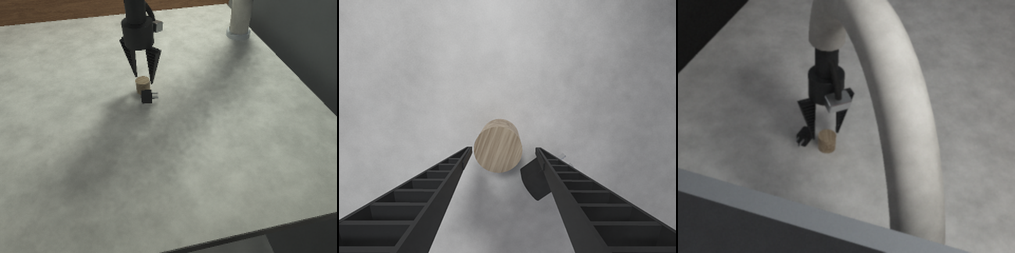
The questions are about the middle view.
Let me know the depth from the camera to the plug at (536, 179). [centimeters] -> 14.1
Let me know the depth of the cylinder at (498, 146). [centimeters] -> 13.3
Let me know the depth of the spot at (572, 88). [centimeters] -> 15.9
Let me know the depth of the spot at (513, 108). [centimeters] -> 16.3
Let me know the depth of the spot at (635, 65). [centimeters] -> 15.5
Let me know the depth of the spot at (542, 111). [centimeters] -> 16.4
